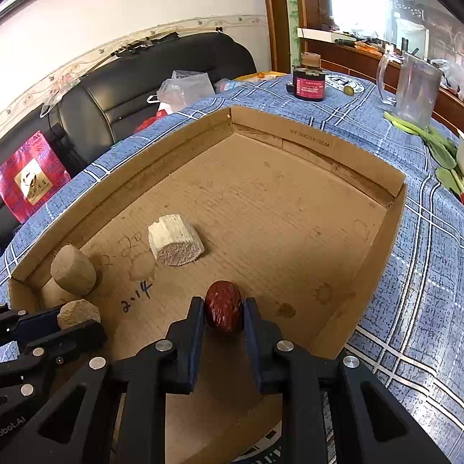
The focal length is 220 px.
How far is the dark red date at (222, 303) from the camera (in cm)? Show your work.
Physical size ≈ 3.0 cm
Endpoints: (222, 280), (224, 334)
Size in pixels = √((224 − 222)² + (334 − 280)²) = 54 px
Distance = focal length × physical size / size in pixels = 220 × 3.0 / 54 = 12.2 cm
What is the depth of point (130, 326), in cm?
13.2
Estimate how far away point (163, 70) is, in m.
0.77
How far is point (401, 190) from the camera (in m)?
0.13
